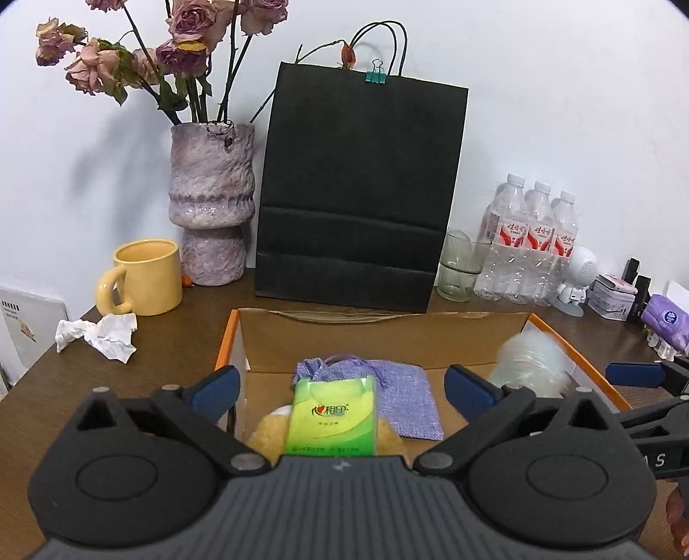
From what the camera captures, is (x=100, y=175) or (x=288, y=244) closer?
(x=288, y=244)

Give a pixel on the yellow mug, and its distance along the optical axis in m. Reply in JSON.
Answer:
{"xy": [147, 278], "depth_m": 0.346}

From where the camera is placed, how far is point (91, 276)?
57.1 centimetres

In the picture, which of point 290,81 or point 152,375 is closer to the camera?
point 152,375

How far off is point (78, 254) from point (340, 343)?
663mm

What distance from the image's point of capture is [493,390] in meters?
0.100

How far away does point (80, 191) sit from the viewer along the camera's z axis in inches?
19.37

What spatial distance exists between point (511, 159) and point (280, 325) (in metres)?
0.487

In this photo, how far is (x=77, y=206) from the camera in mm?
505

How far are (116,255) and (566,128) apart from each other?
783mm

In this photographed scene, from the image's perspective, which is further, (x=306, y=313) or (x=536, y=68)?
(x=536, y=68)

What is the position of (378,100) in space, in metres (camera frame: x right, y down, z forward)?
(0.046, -0.243, 0.365)

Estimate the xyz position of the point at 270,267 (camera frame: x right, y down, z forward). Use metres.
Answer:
(-0.101, -0.029, 0.440)

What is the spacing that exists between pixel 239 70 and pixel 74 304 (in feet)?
2.204

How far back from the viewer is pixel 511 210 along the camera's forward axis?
0.483 meters

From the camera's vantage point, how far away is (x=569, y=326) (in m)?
0.484

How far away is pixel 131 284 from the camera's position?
340mm

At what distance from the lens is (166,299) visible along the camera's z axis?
37.6 cm
